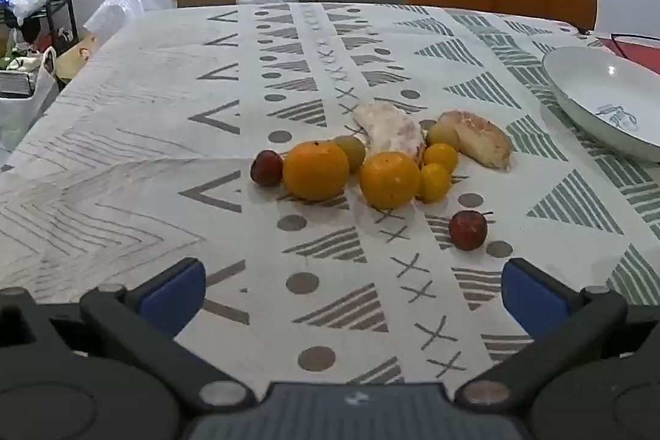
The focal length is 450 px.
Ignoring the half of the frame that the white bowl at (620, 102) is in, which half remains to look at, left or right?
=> Left
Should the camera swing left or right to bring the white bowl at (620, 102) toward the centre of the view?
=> Right
